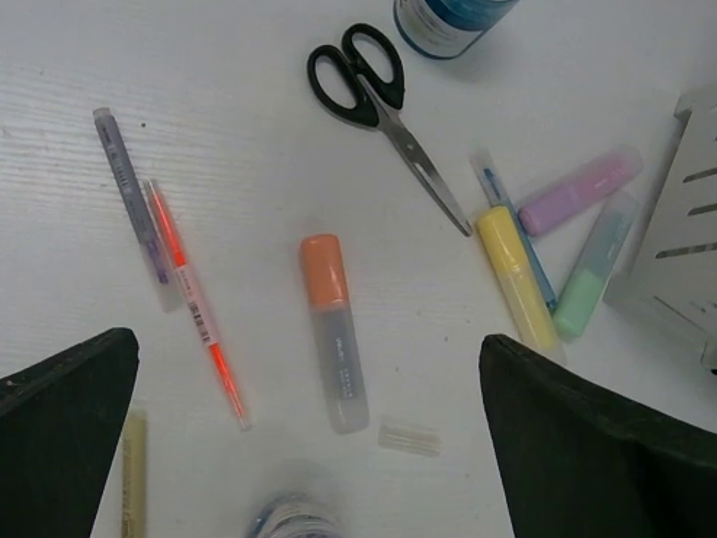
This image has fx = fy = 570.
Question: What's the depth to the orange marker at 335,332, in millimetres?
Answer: about 338 millimetres

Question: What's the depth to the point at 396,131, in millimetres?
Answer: about 378 millimetres

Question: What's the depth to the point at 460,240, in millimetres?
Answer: about 388 millimetres

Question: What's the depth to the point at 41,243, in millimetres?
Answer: about 304 millimetres

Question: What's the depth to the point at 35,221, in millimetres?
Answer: about 305 millimetres

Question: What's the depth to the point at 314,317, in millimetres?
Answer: about 343 millimetres

